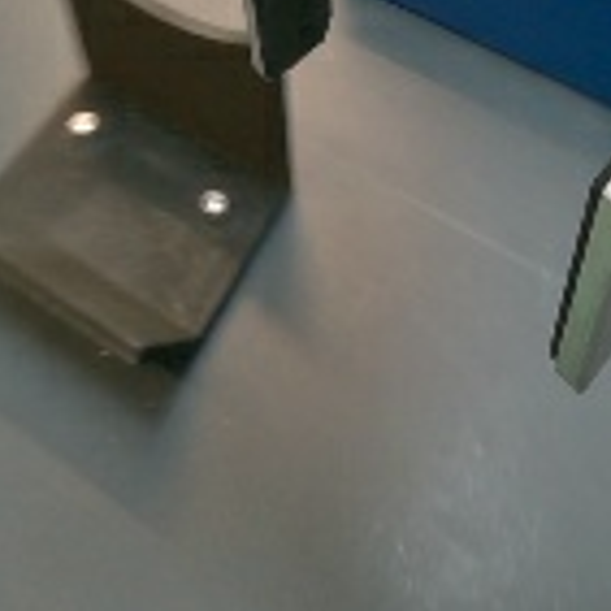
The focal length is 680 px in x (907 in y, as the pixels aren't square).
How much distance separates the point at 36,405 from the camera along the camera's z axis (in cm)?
28.8

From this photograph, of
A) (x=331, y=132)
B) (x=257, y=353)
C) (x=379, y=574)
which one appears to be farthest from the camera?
(x=331, y=132)

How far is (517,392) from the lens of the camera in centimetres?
27.6

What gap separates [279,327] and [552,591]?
13.7 cm

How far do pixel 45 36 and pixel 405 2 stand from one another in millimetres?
197

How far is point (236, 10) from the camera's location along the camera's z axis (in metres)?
0.387

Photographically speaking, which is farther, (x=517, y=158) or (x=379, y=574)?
(x=517, y=158)

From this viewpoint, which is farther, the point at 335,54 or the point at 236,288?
the point at 335,54

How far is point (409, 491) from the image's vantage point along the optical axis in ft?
0.856

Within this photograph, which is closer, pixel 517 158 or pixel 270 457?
pixel 270 457

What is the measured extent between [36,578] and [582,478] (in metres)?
0.208

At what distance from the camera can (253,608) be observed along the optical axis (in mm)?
246

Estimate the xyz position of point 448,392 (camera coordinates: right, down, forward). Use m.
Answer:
(0.060, 0.027, 0.278)

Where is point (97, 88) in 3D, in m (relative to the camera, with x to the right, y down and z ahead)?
(-0.103, -0.082, 0.353)

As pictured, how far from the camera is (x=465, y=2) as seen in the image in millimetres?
356

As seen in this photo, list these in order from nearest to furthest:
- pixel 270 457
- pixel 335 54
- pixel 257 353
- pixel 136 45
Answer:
pixel 270 457 → pixel 257 353 → pixel 136 45 → pixel 335 54

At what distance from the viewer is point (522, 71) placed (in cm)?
35.7

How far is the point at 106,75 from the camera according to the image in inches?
13.74

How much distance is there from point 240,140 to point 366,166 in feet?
0.203

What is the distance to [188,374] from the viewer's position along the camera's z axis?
289 millimetres

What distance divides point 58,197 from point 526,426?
0.223m

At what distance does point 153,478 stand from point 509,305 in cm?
15.9

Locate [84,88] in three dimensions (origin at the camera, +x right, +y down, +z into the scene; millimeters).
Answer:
(-109, -82, 354)
